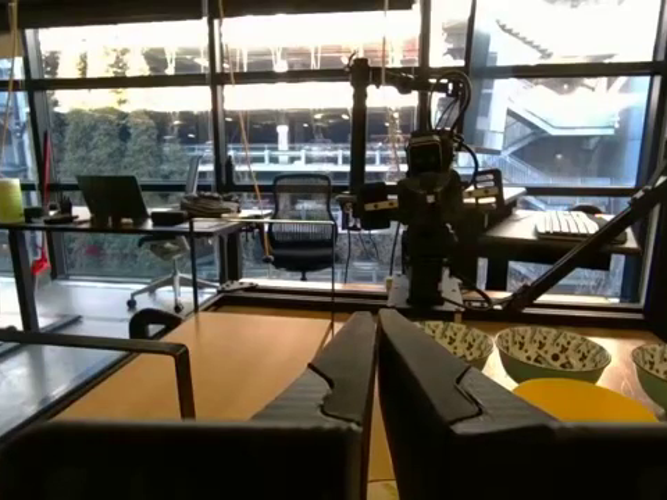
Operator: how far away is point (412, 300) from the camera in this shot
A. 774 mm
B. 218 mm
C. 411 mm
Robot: A
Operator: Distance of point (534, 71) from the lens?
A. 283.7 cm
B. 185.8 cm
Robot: A
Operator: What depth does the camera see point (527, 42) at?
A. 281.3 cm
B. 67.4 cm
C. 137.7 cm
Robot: A
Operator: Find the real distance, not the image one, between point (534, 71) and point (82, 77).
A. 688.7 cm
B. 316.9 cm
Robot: B
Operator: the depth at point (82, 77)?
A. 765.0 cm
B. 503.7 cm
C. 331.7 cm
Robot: C
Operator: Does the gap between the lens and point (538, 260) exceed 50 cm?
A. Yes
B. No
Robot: A
